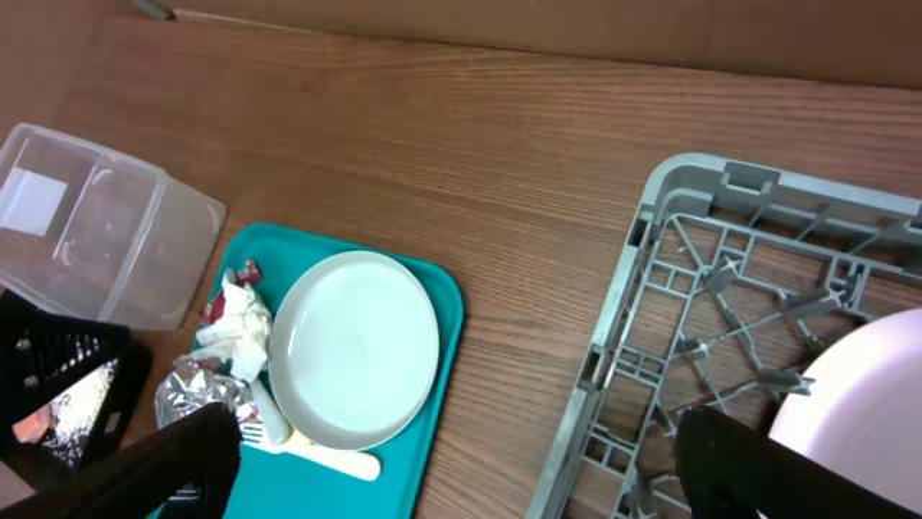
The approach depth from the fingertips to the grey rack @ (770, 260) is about twenty-five centimetres.
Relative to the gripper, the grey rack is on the right.
